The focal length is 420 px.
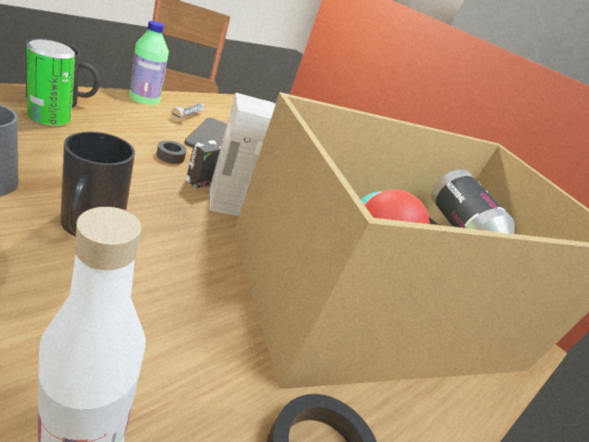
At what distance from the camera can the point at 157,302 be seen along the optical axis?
0.477 m

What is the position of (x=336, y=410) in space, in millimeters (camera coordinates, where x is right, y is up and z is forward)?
(40, -185, 416)

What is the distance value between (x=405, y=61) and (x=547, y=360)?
686 mm

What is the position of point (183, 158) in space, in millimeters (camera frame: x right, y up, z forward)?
(-196, 109, 743)

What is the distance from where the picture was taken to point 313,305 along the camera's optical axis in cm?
39.3

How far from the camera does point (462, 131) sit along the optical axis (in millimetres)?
928

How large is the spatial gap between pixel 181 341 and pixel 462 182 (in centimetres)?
42.5

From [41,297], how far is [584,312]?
631mm

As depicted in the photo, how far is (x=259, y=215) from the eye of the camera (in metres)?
0.539

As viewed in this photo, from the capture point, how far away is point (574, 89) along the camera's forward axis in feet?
2.547

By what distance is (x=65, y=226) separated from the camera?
514 millimetres

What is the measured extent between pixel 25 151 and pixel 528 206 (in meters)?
0.738

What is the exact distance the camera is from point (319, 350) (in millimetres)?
418

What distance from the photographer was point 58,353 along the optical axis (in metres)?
0.231

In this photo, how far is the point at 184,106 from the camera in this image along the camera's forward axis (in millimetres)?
948

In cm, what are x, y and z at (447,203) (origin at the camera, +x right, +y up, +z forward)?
(21.4, 2.5, 60.2)

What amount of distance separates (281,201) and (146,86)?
54.3 cm
